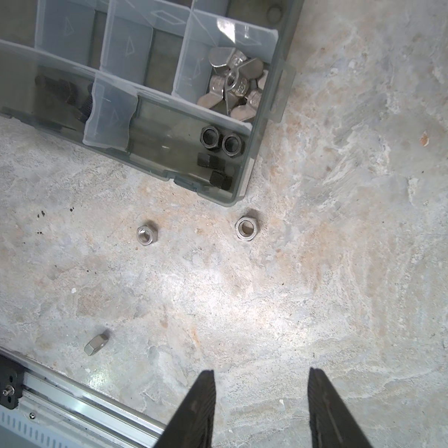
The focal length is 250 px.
Relative to the jaws, the side-to-side position of the silver nut at (x=100, y=339) is 20.6 cm to the left.
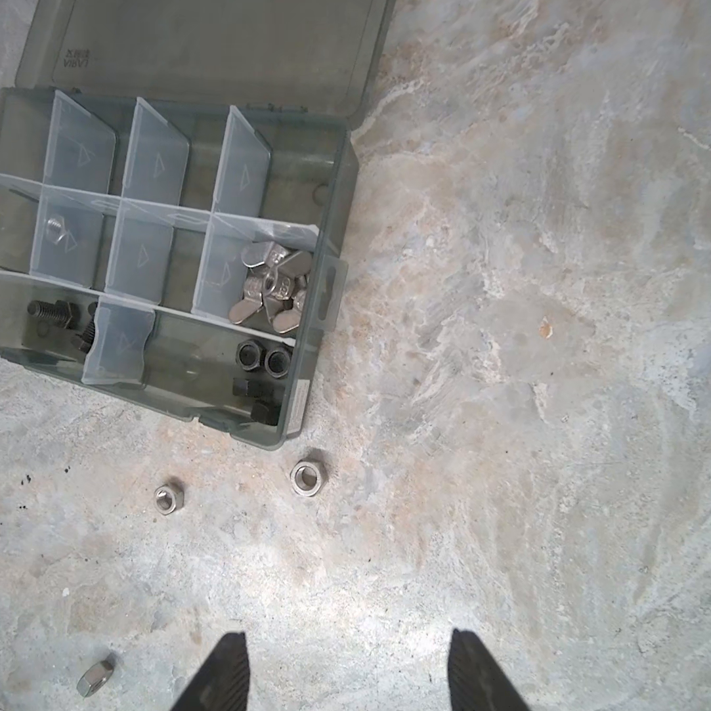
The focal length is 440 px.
Relative to the jaws, the side-to-side position of the silver nut at (x=94, y=677) is 20.5 cm to the left.
